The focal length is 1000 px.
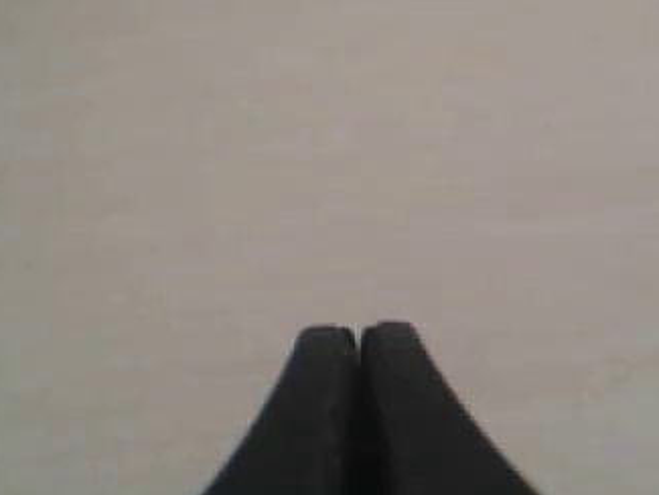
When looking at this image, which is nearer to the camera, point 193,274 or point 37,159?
point 193,274

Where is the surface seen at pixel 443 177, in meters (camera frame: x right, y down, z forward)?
(0.048, -0.029, 0.420)

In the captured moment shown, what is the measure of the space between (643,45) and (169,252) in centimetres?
24.9

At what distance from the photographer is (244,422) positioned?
1.118ft

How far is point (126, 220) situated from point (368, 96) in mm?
129

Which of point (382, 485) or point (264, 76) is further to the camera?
point (264, 76)

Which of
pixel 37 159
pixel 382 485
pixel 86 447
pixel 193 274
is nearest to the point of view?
pixel 382 485

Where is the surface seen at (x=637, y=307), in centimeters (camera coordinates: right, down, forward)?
(10.8, 2.1, 35.5)

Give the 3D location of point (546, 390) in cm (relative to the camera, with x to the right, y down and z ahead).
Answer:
(7.1, 4.6, 33.4)

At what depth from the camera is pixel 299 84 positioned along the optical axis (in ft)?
1.59

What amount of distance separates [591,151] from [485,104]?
57 mm

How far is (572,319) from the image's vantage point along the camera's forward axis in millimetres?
355

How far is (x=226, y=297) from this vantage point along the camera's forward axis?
38.4 cm

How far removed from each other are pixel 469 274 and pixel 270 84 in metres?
0.17

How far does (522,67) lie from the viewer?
0.47 m

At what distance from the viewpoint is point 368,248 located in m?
0.39

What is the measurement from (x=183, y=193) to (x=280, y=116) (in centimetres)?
6.5

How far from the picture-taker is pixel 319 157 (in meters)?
0.44

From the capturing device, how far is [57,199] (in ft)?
1.45

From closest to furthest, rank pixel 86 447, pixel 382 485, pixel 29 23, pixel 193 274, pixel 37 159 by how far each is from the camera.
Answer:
pixel 382 485
pixel 86 447
pixel 193 274
pixel 37 159
pixel 29 23

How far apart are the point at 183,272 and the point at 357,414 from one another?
30.2 cm

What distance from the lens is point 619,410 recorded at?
1.066 feet

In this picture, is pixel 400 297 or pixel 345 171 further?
pixel 345 171
